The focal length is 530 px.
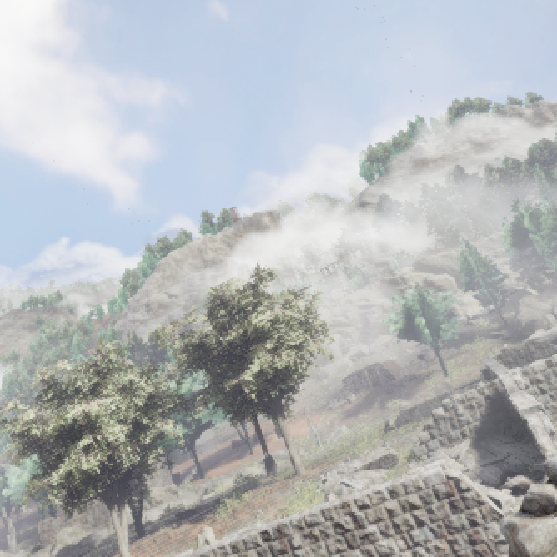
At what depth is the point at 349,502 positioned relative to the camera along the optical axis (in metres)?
15.7

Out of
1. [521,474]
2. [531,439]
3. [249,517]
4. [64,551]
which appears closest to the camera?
[521,474]

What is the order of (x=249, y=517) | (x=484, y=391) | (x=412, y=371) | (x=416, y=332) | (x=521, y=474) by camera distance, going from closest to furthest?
(x=521, y=474), (x=484, y=391), (x=249, y=517), (x=416, y=332), (x=412, y=371)

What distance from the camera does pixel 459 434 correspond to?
24.0m

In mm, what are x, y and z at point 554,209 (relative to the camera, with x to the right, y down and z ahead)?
(29106, -7466, 55655)

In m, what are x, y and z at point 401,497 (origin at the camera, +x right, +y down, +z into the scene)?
(3.33, 5.84, 15.32)

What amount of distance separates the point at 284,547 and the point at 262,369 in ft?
37.3

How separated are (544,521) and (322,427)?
52943 mm

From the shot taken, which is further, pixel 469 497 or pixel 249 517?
pixel 249 517

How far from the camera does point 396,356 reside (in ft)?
234

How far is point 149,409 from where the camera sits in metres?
30.1

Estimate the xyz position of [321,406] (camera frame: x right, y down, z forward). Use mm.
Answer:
(5084, 14805, 65884)

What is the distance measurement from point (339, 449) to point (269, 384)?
24.9 feet

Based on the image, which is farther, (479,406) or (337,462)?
(337,462)

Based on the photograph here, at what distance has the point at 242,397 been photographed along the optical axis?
29061 mm

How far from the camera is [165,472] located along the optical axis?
181 feet

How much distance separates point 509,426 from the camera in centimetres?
2336

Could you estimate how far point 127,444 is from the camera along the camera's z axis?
26.1 metres

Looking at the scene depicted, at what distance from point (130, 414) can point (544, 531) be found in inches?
957

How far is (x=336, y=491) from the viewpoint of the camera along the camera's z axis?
2457 centimetres

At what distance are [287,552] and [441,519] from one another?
443 cm

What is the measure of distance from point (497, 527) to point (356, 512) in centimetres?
365
